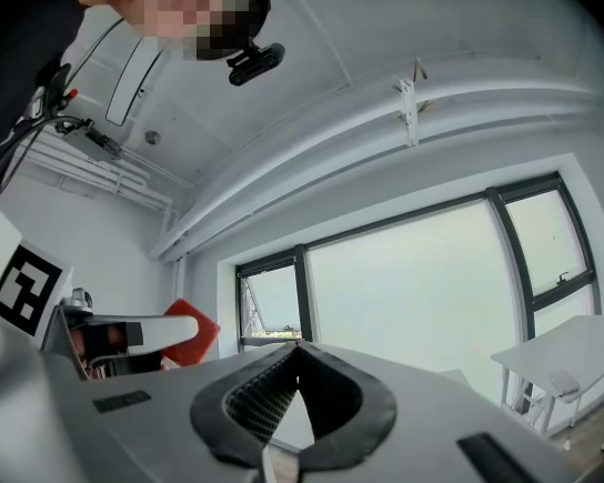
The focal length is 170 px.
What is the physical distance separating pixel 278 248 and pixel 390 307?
104.4 cm

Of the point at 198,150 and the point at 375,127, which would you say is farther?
the point at 198,150

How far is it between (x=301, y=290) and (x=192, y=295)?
4.876 ft

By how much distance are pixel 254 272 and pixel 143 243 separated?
166.5 centimetres

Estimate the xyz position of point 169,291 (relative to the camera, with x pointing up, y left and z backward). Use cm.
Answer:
(-65.7, 183.3, -187.6)

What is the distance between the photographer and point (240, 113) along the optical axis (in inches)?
61.28

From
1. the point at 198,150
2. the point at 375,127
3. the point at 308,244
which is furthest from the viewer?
the point at 198,150

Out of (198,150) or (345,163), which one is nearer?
(345,163)

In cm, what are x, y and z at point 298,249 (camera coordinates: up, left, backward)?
(-7.0, 3.5, -151.4)

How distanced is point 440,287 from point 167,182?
3.375m

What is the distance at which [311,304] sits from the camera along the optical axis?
1330mm

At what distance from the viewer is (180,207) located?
216.4 cm

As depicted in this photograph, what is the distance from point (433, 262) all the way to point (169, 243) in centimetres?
238.6

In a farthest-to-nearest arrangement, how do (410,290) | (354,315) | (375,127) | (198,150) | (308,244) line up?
(198,150), (308,244), (354,315), (410,290), (375,127)

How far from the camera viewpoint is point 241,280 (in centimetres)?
182.7

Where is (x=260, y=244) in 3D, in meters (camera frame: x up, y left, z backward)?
(-0.026, 0.356, -1.413)

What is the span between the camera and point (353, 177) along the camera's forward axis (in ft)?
3.639

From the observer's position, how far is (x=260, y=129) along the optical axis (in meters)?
1.783

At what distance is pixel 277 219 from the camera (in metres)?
1.391

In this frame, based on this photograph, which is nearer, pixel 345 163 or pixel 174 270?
pixel 345 163

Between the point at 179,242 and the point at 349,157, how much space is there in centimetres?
190.5

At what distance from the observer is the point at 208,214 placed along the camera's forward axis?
1.420 meters

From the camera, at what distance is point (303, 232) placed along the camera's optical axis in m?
1.276
